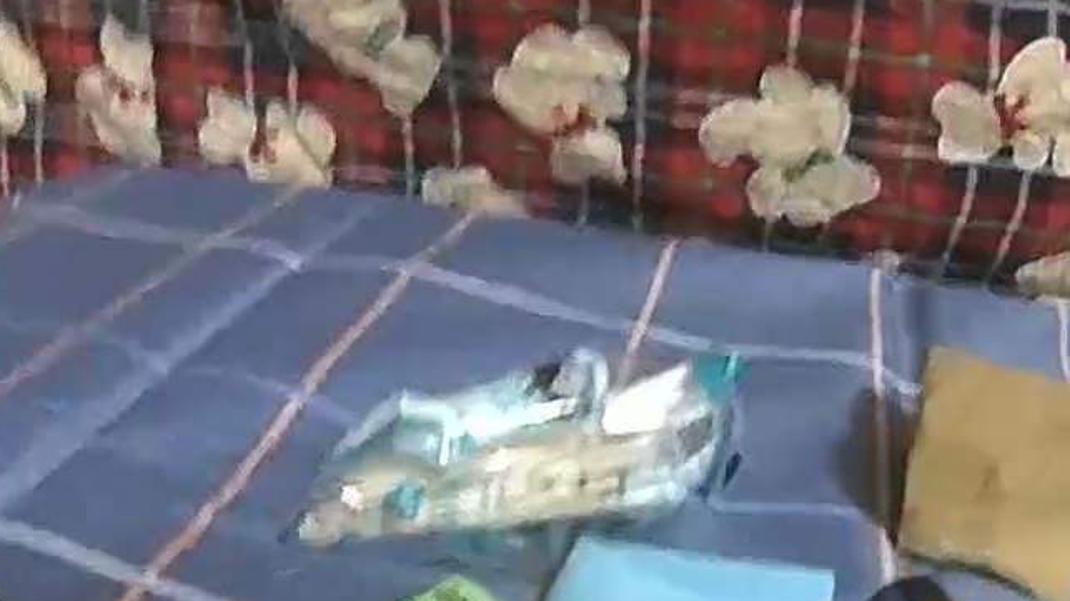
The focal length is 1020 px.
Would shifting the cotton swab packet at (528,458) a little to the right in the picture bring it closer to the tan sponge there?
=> yes
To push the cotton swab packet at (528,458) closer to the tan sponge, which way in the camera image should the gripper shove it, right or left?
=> right
